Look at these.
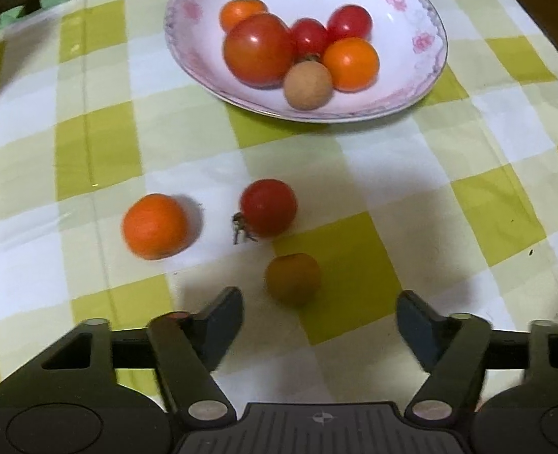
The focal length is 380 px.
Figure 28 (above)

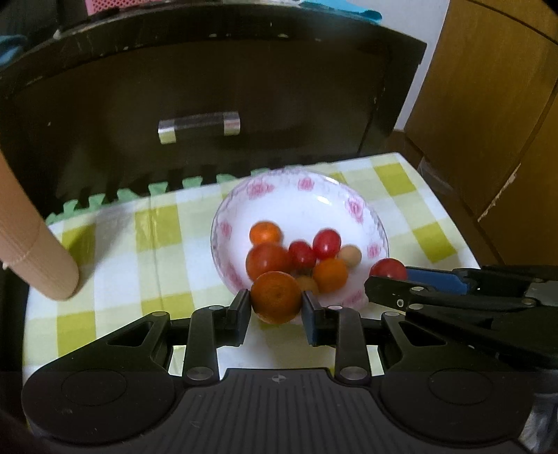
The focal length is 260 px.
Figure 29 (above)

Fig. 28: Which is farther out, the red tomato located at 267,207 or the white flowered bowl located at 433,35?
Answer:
The white flowered bowl
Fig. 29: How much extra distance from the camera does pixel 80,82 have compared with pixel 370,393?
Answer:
11.9 centimetres
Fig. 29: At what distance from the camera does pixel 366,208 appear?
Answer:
28.8 centimetres
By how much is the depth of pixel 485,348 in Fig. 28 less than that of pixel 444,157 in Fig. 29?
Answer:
61.3 centimetres
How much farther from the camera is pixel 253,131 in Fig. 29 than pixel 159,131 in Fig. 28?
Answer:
8.5 centimetres
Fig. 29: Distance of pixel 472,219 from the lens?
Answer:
62.8 centimetres
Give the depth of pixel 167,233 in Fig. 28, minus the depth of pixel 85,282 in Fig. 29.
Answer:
-6.0 centimetres
